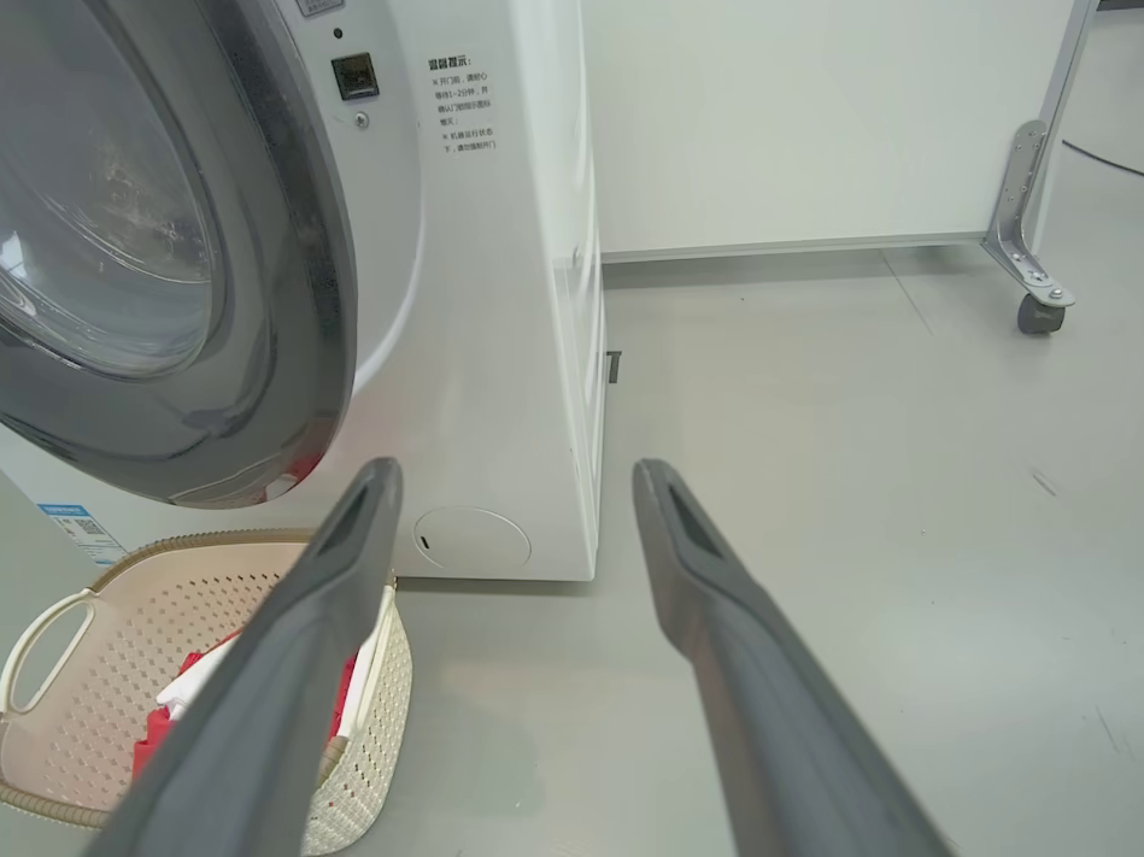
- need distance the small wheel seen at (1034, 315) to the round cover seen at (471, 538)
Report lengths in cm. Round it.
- It comes to 79cm.
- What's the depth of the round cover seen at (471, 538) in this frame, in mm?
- About 539mm from the camera.
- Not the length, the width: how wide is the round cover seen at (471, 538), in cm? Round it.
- Probably around 11cm.
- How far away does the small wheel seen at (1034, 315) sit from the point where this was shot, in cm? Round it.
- Approximately 74cm.
